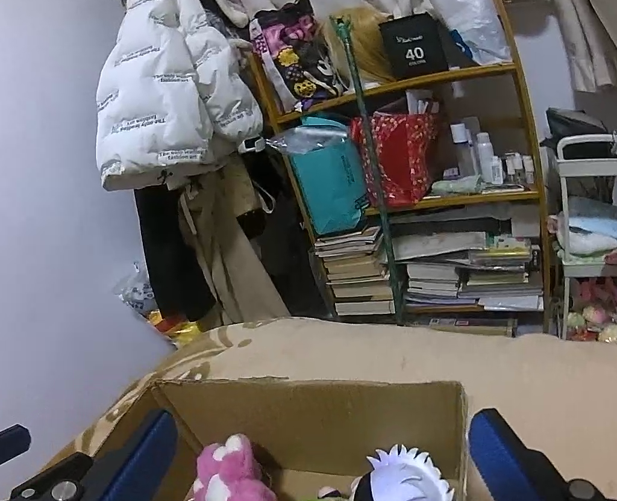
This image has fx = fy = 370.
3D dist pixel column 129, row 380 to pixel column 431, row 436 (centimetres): 124.3
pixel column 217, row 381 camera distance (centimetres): 24.8
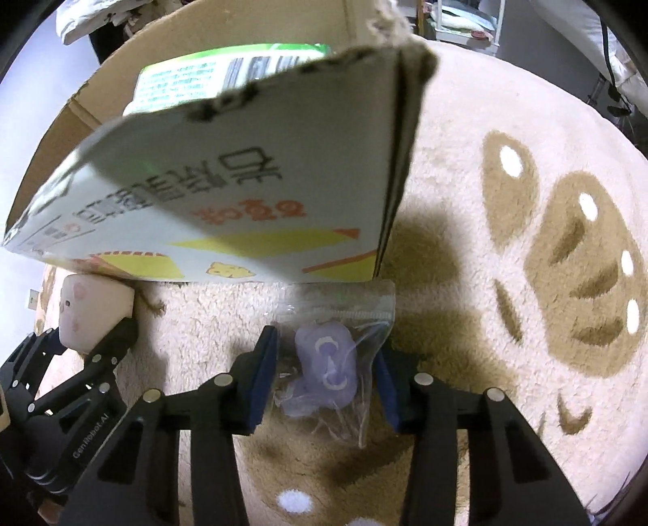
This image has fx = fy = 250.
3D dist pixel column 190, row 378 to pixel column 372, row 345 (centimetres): 8.8
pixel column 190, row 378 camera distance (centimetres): 10.1
